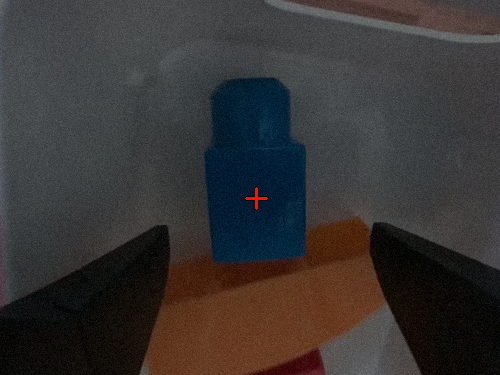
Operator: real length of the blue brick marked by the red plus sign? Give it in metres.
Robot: around 0.059 m
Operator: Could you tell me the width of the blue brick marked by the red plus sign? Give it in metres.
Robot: around 0.031 m
